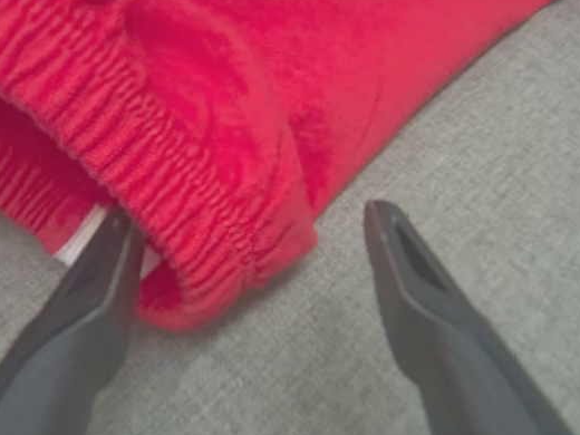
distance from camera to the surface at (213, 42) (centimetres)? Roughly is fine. 11 cm.
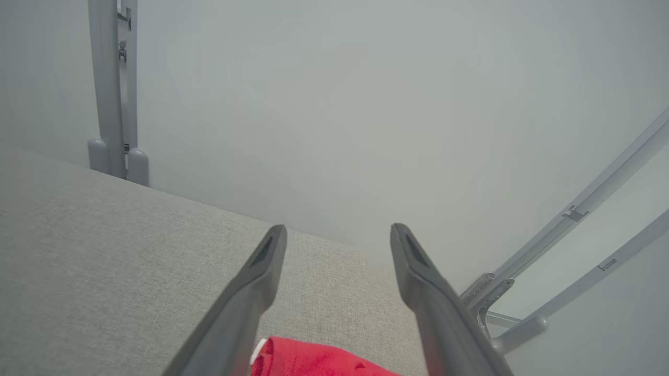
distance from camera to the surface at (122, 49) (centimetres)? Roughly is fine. 42 cm.
